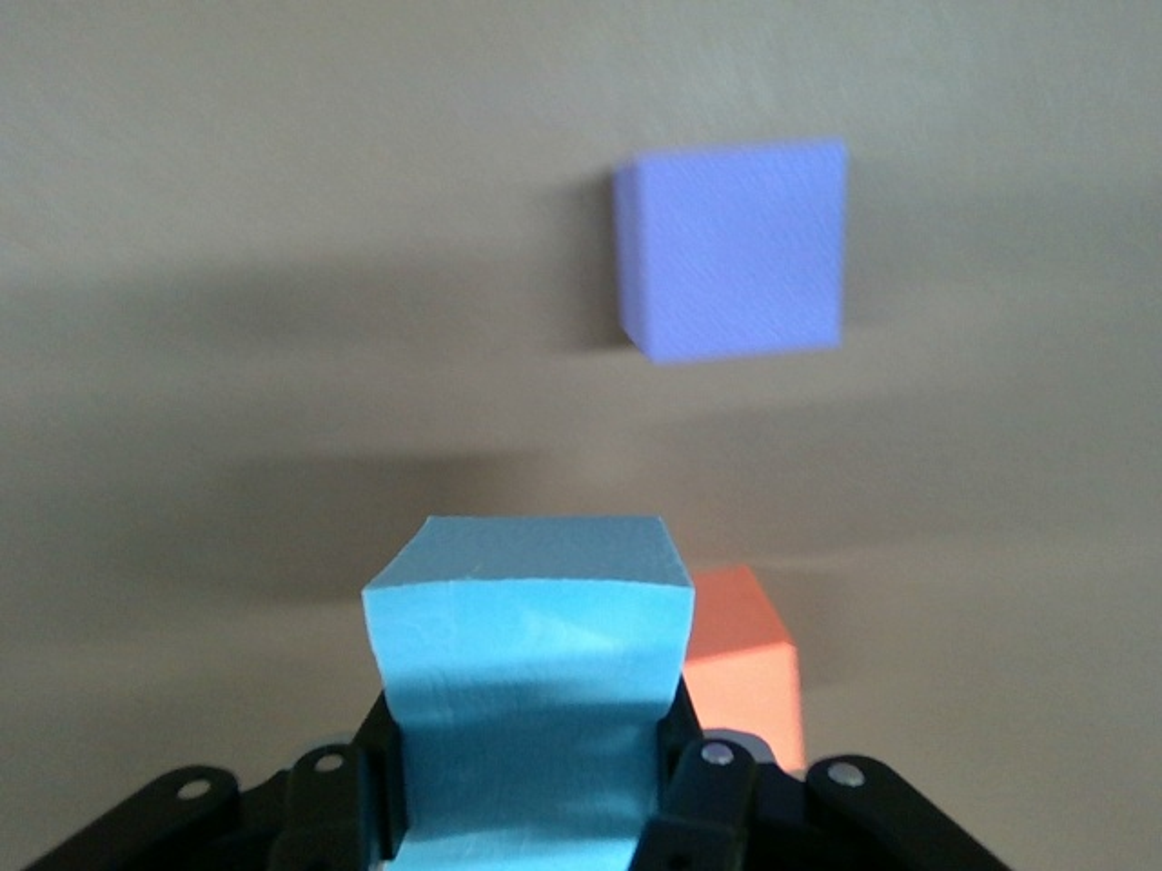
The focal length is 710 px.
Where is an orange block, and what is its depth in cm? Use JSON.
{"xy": [739, 672], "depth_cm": 25.8}
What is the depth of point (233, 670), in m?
0.307
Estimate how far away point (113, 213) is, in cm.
24.2
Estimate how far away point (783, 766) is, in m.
0.273
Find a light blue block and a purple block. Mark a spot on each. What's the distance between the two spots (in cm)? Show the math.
Light blue block: at (531, 636), depth ≈ 12.3 cm
Purple block: at (728, 231), depth ≈ 19.9 cm
Offset in the image plane ≈ 10.6 cm
Depth offset = 19.9 - 12.3 = 7.6 cm
Total distance = sqrt(offset in the image plane^2 + depth offset^2) = sqrt(10.6^2 + 7.6^2) = 13.0 cm
